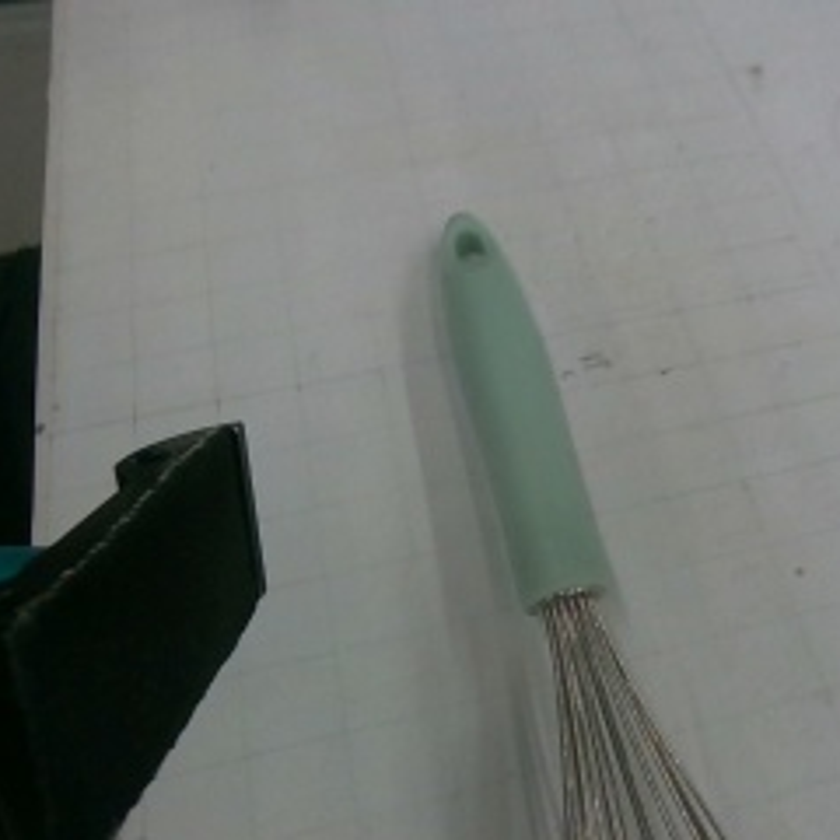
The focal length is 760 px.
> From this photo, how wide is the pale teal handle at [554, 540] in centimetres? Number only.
2.3
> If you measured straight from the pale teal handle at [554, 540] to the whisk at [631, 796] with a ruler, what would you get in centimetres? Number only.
6.2
